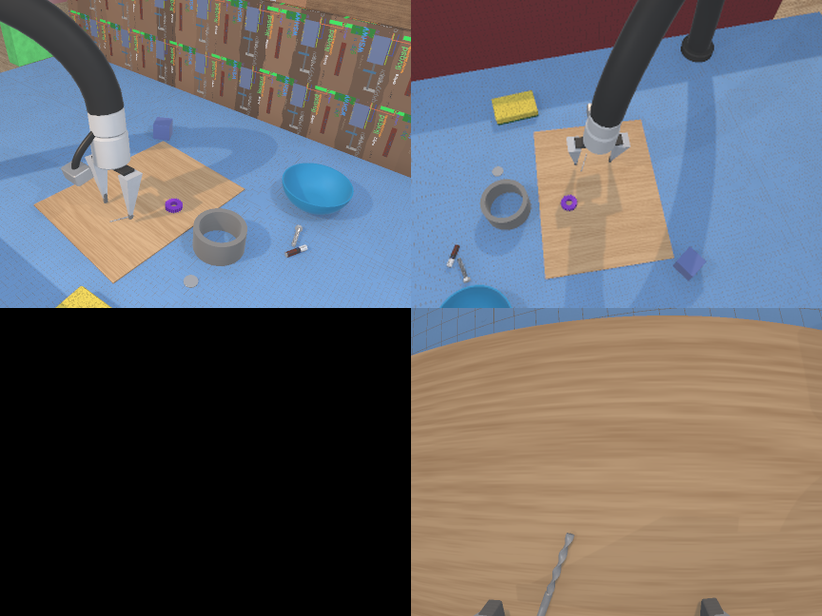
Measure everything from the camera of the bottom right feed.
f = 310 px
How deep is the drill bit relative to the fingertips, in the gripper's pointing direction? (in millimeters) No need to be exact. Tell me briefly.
7 mm ahead.

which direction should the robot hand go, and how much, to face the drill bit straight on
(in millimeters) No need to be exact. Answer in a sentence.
Move the gripper 19 mm to the left and 7 mm up.

